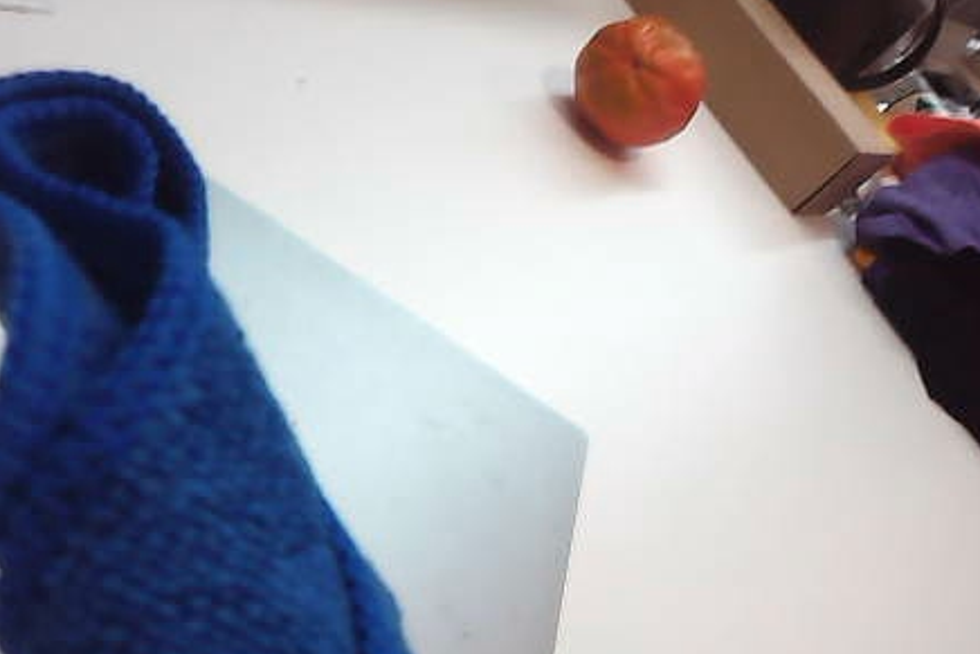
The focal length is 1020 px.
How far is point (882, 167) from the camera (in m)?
0.77
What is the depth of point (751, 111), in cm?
76.9
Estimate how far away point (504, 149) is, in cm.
56.5
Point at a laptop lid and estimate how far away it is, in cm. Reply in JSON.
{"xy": [464, 455], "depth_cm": 36.8}
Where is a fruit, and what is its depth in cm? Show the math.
Position in the image: (641, 79)
Edges: (589, 39), (681, 132)
Apparent size = √((681 − 589)² + (132 − 39)²) = 131 px
True size ≈ 7.8 cm
Distance from the camera = focal length × true size / apparent size = 1020 × 7.8 / 131 = 60.7 cm
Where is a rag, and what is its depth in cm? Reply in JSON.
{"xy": [160, 524], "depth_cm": 9.7}
